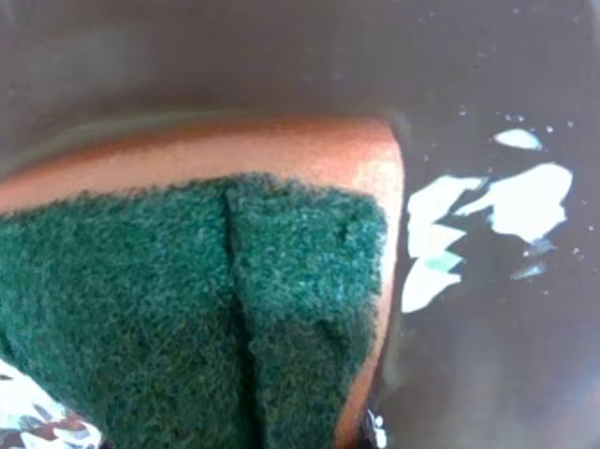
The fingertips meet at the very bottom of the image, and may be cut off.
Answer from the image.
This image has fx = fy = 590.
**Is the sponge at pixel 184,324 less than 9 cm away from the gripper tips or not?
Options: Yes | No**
Yes

